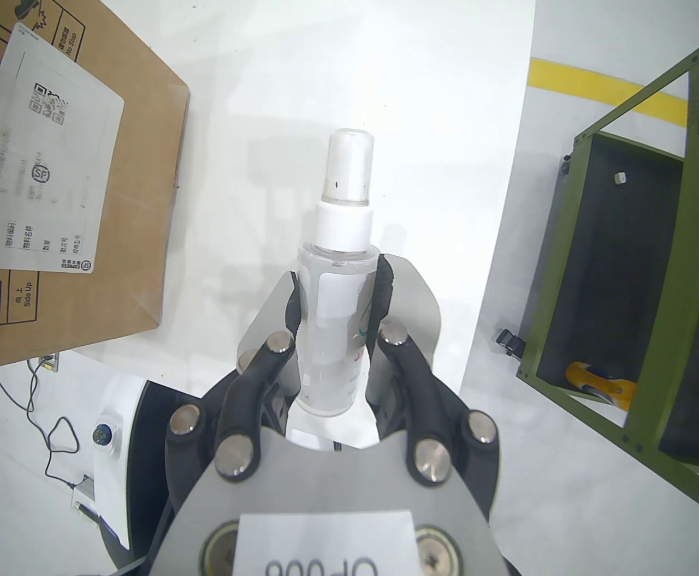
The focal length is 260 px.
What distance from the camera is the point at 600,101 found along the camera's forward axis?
741 millimetres

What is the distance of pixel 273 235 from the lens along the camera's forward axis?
23.4 cm

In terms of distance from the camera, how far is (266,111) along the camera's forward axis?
0.232m

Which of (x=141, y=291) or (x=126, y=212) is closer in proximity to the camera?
(x=126, y=212)

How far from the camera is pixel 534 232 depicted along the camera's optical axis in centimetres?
77.2

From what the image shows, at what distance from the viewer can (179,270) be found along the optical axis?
24.9 centimetres

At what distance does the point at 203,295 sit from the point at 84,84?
0.172m

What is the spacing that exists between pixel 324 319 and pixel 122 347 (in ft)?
0.865

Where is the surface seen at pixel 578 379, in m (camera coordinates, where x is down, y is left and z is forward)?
(0.248, -0.611, 0.617)

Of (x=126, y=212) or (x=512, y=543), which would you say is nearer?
(x=126, y=212)

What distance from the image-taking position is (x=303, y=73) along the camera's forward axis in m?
0.226

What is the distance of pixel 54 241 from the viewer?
157 mm

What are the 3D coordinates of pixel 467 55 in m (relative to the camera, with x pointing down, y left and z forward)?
(-0.189, -0.110, 0.204)

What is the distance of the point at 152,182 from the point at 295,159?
0.419 ft

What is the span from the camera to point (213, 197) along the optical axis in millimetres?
242

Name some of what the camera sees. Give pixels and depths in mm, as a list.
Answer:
- olive-green metal frame rack [556,263]: 644 mm
- spray bottle [345,217]: 102 mm

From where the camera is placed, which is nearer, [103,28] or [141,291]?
[103,28]

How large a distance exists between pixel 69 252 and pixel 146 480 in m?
0.703
